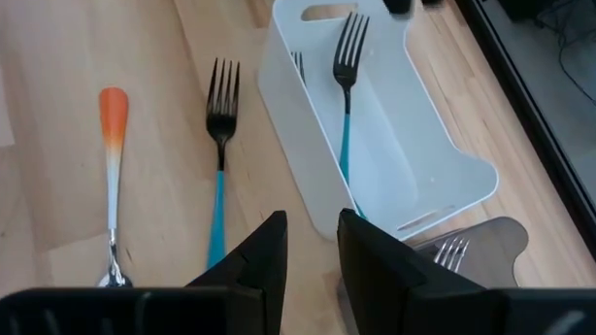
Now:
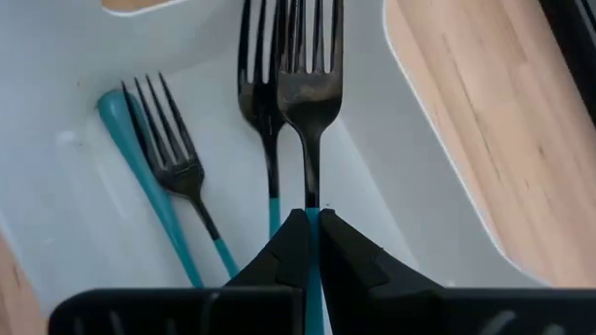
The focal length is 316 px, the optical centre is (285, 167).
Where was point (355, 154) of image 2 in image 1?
[384, 107]
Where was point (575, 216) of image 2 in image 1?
[506, 161]
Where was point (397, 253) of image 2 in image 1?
[407, 158]
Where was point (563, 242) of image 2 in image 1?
[500, 173]
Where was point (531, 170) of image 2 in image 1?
[479, 132]
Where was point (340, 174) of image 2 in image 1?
[376, 115]
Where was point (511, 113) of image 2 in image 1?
[466, 100]
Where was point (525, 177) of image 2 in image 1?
[476, 135]
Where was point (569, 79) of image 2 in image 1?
[499, 88]
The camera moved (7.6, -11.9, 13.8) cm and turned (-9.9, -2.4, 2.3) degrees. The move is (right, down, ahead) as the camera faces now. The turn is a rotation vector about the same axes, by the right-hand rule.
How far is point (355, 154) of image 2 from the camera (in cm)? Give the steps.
Match in image 1: (384, 107)
Lens distortion: small
Without the rotation = (384, 107) rotated by (9.9, 2.4, -2.3) degrees = (400, 42)
Shift in y = 42 - 154 = -112 px
Pixels from centre = 42 - 167 = -125 px
Depth = (focal length * move down - pixels from centre * move ahead) / shift = (316 * (-11.9) - (-125) * 13.8) / (-112) = (-3760.4 - (-1725)) / (-112) = -2035.4 / (-112) = 18.2 cm
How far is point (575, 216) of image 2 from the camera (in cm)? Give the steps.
Match in image 1: (506, 161)
Lens distortion: small
Without the rotation = (506, 161) rotated by (9.9, 2.4, -2.3) degrees = (530, 95)
Shift in y = 95 - 216 = -121 px
Pixels from centre = 95 - 167 = -72 px
Depth = (focal length * move down - pixels from centre * move ahead) / shift = (316 * (-11.9) - (-72) * 13.8) / (-121) = (-3760.4 - (-993.6)) / (-121) = -2766.8 / (-121) = 22.9 cm
